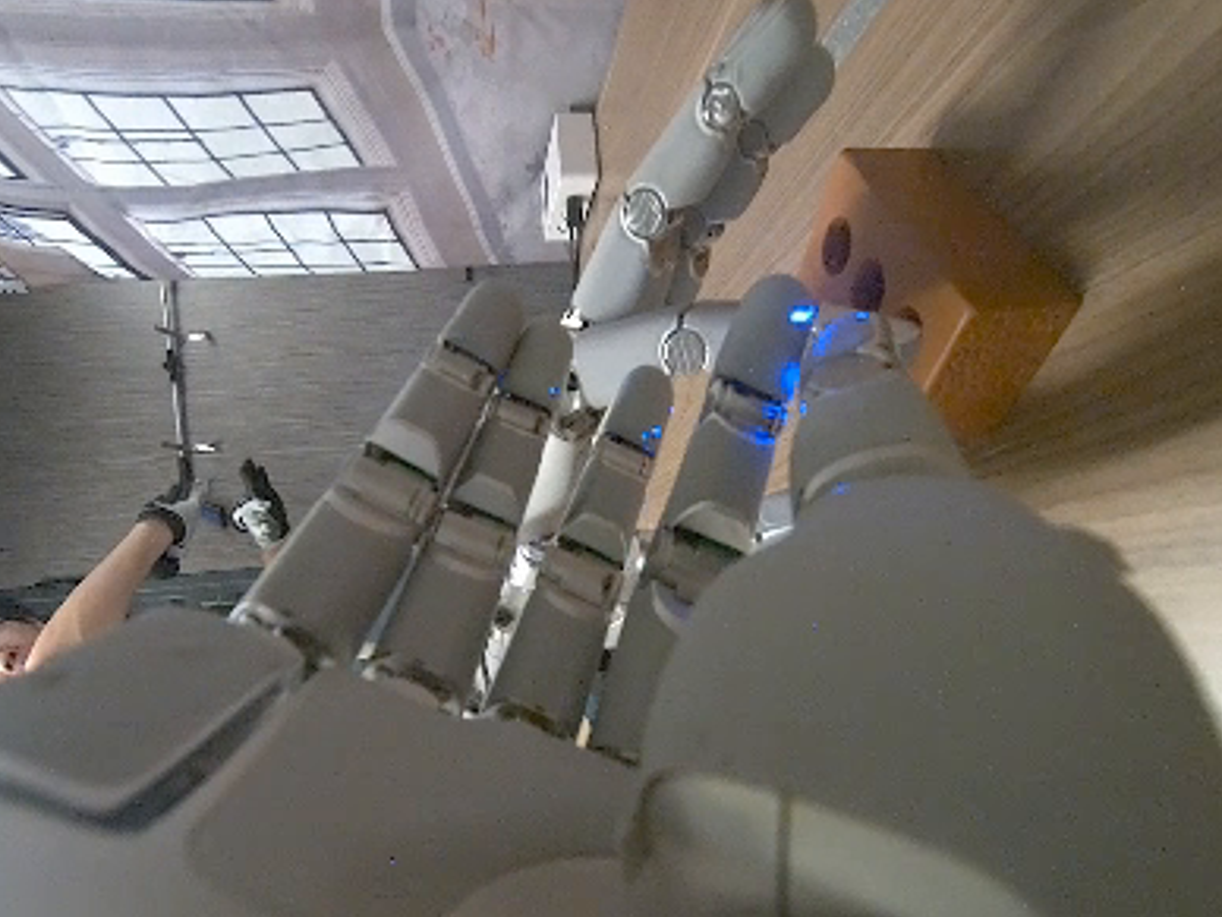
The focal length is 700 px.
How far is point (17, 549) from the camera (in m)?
2.038
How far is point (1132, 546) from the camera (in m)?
0.212
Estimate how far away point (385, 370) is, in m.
2.160
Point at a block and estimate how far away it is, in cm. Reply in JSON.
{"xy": [949, 263], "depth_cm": 23.0}
